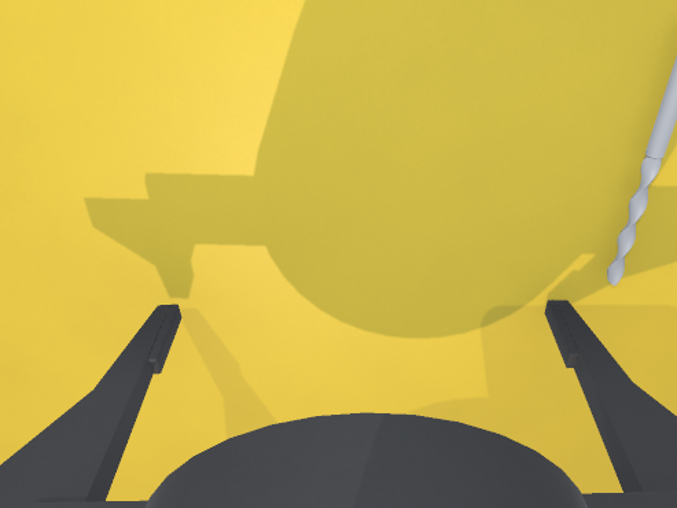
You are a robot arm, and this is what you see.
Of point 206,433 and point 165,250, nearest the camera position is point 165,250.
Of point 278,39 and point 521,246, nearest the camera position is point 278,39.
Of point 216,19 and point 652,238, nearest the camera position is point 216,19.
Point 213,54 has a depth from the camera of 12.3cm.
